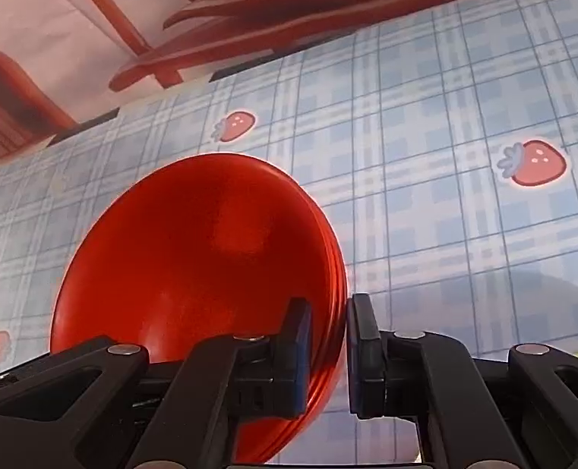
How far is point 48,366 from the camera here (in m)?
0.089

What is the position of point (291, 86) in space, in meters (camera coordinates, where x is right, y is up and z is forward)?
(0.001, 0.093, 0.349)

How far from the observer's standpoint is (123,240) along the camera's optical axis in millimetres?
203

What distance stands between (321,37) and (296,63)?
12.5 centimetres

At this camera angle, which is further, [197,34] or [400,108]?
[197,34]

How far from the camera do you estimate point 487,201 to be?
24.3 centimetres

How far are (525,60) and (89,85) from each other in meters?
0.424

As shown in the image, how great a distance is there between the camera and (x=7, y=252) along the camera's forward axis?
0.420 metres

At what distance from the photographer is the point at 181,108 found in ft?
1.304

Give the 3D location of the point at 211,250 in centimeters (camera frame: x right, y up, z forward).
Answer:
(-2.7, -0.6, 19.9)

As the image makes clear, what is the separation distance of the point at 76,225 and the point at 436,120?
258mm

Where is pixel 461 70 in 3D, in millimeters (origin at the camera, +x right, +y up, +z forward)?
(92, 87, 286)

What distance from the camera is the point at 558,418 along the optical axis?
6.7 centimetres

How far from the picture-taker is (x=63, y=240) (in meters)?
0.387

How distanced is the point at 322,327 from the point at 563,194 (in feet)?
0.462

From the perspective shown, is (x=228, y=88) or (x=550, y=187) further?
(x=228, y=88)

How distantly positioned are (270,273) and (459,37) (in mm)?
198

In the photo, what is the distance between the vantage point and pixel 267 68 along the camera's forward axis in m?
0.373

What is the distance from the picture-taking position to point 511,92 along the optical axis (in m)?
0.262

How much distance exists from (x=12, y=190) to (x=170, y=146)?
0.193 meters

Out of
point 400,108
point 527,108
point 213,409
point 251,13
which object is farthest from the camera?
point 251,13

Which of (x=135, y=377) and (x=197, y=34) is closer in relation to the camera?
(x=135, y=377)

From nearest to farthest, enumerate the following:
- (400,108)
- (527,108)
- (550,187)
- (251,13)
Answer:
(550,187) < (527,108) < (400,108) < (251,13)
